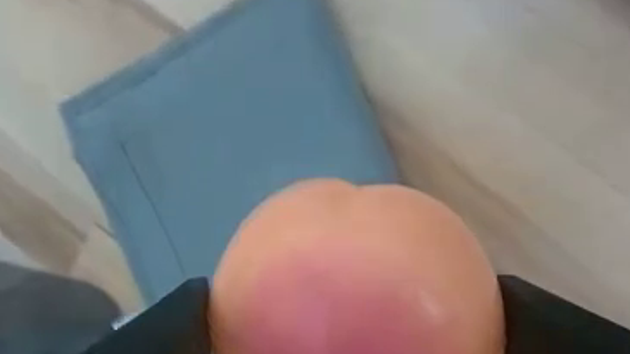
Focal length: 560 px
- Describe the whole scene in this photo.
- A rounded peach-coloured object with a pink blush, resembling a toy peach, is close to the camera between dark gripper fingers. Behind it, a blue-grey cloth lies on a pale wood-grain surface. Part of a dark grey shape is visible in the bottom left corner.
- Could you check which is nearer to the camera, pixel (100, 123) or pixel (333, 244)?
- Pixel (333, 244).
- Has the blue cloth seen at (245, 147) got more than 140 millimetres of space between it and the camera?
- Yes.
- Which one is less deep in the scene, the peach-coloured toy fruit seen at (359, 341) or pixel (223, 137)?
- The peach-coloured toy fruit seen at (359, 341).
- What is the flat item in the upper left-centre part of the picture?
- A blue-grey cloth
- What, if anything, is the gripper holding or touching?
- It appears to be holding a peach-coloured, pink-blushed object that looks like a toy peach.
